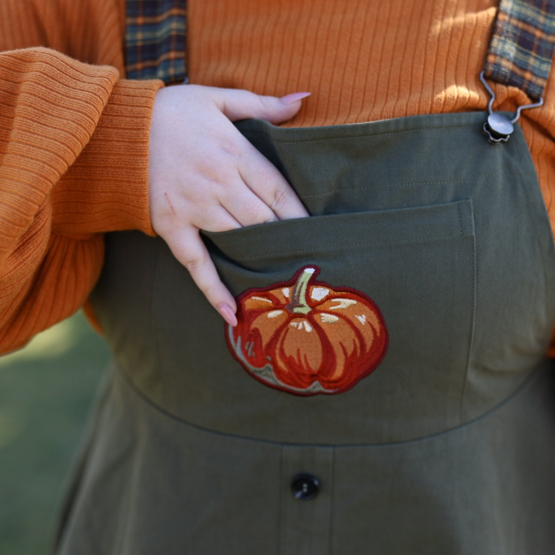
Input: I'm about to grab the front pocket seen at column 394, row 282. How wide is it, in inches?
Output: 6.8
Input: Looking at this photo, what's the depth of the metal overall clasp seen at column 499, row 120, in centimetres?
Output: 56.5
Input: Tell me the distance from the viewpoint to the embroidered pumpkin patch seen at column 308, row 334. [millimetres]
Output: 570
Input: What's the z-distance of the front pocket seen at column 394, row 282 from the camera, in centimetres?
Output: 55.7
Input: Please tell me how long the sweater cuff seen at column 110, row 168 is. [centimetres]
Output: 9.8
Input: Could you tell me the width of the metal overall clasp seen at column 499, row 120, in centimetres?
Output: 4.4
